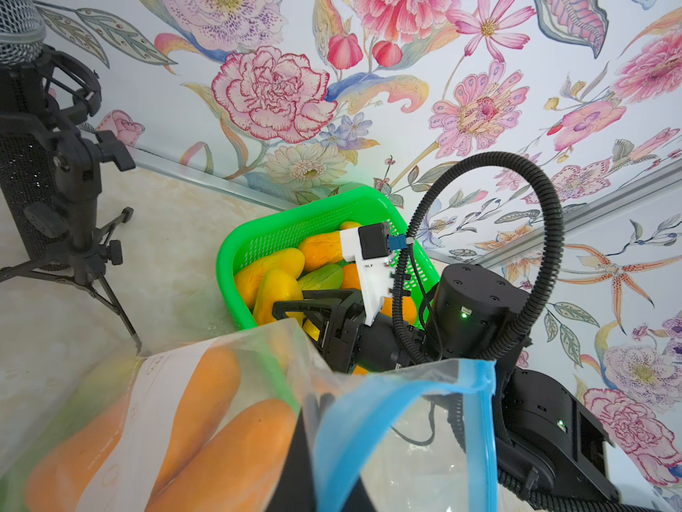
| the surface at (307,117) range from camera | 0.40 m. |
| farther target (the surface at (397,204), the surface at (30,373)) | The surface at (397,204). |
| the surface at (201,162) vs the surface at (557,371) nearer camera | The surface at (201,162). |
